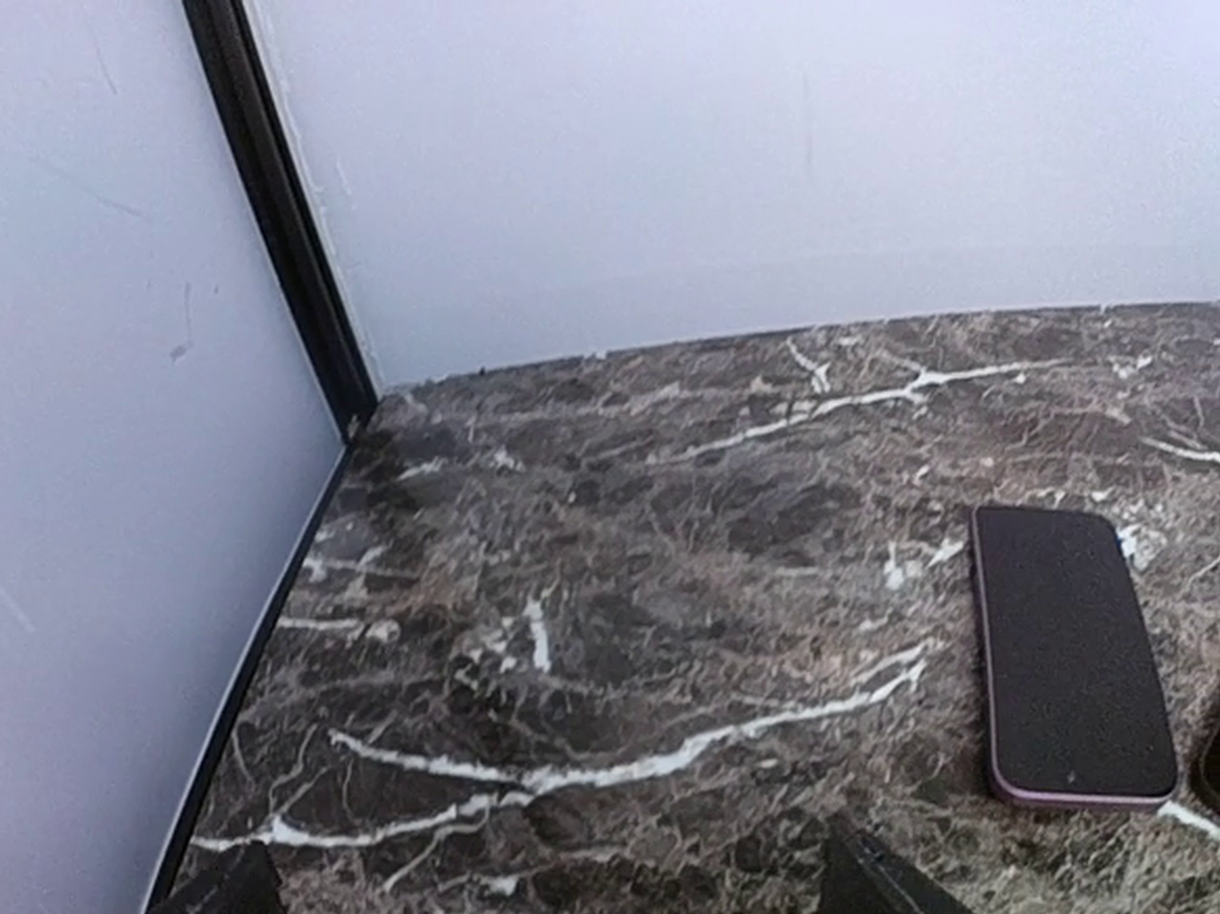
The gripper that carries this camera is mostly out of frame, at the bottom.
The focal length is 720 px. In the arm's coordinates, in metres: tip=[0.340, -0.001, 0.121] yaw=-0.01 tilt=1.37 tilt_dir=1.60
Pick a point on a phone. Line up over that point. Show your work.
Phone: pixel (1080, 726)
Going straight down, the gripper lands: below the image
Error right in the image ≈ 0.159 m
Error up in the image ≈ 0.061 m
Image right, in the arm's axes = (cos(yaw), sin(yaw)) = (cos(-0.01), sin(-0.01)) = (1.000, -0.010)
Image up, in the arm's axes = (-sin(yaw), cos(yaw)) = (0.010, 1.000)
Move = error right × image right + error up × image up = 0.159 × (1.000, -0.010) + 0.061 × (0.010, 1.000) = (0.160, 0.059) m
Target = tip + move = (0.340, -0.001) + (0.160, 0.059) = (0.500, 0.058) m
Distance to move = √(0.160² + 0.059²) = 0.171 m
Lined up to begin with (within 0.02 m)? 0.171 ≥ 0.02, so no
